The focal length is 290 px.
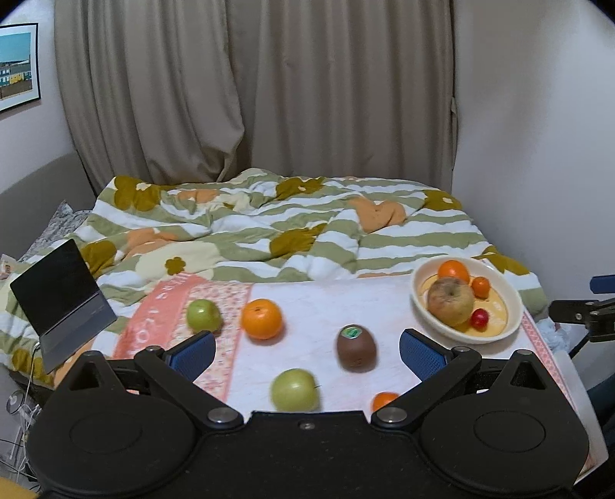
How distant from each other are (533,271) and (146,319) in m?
1.154

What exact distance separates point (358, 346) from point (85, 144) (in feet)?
5.852

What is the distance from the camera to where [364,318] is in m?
0.419

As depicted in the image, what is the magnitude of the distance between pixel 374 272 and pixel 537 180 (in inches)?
27.21

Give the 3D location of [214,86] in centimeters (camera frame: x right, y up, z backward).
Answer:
(-43.9, 85.4, -110.1)

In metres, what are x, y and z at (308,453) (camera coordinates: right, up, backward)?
(0.000, -0.038, -0.050)

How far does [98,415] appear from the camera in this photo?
0.162 ft

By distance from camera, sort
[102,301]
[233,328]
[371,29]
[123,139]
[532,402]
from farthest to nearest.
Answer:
1. [123,139]
2. [371,29]
3. [102,301]
4. [233,328]
5. [532,402]

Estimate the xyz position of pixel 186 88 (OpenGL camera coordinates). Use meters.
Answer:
(-0.582, 0.859, -1.083)

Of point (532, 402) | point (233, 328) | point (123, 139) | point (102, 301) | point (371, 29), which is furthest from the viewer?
point (123, 139)

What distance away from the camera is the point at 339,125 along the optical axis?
1343mm

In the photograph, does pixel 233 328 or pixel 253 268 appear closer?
pixel 233 328

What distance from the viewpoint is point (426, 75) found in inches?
44.51

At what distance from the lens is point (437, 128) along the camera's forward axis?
1.290 metres

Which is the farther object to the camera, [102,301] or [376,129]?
[376,129]

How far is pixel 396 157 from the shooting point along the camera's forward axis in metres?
1.465

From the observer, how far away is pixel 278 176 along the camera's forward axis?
1.380 metres

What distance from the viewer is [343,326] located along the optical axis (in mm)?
410

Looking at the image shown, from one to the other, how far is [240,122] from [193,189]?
396mm

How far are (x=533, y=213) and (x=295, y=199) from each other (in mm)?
960

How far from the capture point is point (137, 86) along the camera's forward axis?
41.11 inches

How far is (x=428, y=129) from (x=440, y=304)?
4.405 feet

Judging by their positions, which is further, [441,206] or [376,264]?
[441,206]
